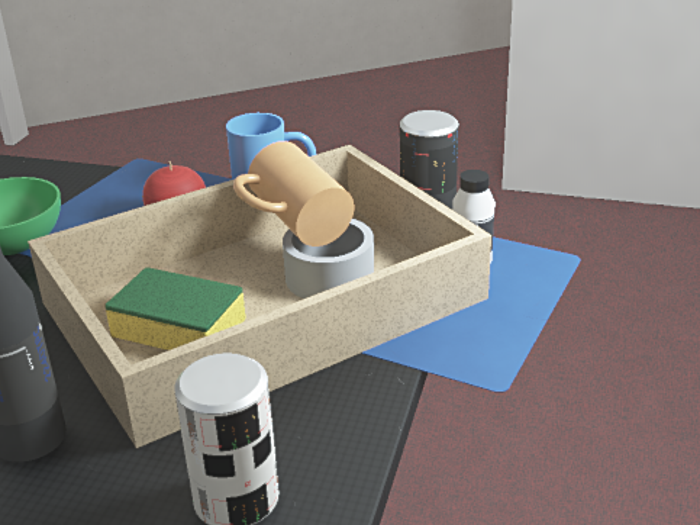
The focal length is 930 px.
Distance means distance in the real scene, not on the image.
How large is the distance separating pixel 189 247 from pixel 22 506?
36.5 centimetres

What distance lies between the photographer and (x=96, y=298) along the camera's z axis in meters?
0.978

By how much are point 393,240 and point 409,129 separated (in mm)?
126

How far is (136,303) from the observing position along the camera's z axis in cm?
89.8

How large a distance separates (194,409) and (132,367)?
0.431 feet

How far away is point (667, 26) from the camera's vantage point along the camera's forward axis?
2680 mm

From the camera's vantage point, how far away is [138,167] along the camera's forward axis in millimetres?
1242

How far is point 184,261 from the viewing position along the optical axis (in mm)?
1032

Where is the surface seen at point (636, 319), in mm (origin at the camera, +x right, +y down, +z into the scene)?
(761, 152, 2465)

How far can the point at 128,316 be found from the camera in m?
0.893

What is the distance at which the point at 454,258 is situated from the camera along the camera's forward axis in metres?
0.903

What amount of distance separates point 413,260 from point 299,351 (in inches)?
5.50

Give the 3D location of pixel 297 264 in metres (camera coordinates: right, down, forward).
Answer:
(-0.052, 0.002, 0.945)

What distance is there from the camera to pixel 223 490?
68.6cm

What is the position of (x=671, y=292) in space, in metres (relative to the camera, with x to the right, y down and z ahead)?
(0.891, 0.082, 2.567)

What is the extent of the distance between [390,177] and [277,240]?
14.9 cm

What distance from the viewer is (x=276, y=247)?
3.450ft
